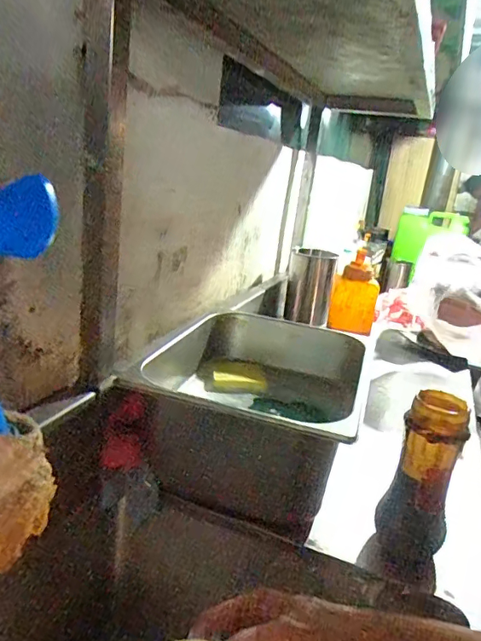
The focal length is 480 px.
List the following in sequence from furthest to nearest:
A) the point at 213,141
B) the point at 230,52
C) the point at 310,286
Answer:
the point at 310,286 → the point at 213,141 → the point at 230,52

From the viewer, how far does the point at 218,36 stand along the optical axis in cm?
68.1

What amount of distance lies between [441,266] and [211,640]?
956 mm

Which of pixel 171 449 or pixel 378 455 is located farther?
pixel 378 455

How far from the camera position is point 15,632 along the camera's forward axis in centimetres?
46.6

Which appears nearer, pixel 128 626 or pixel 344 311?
pixel 128 626

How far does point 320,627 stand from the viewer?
305mm

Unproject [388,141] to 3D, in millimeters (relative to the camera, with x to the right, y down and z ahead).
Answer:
(669, -808, 2151)

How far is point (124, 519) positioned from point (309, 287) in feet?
2.609

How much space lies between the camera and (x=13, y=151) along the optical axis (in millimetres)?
464

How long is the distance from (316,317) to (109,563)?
0.860m

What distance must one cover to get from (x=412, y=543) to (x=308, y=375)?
29.1 cm

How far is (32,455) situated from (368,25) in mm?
586

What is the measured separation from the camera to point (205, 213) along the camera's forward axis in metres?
0.890

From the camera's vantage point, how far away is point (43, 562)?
510 mm

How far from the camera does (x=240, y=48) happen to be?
0.672 meters

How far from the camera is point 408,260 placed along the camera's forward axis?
7.346 feet

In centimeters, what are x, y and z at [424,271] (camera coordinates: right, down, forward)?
(42.4, -11.3, 109.9)

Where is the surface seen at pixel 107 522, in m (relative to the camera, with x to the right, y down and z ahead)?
(-0.152, 0.229, 0.541)

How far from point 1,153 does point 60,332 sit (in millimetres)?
191

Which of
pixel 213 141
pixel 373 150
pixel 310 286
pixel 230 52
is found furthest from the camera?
pixel 373 150

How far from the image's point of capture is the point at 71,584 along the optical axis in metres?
0.508

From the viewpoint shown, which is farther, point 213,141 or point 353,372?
point 213,141
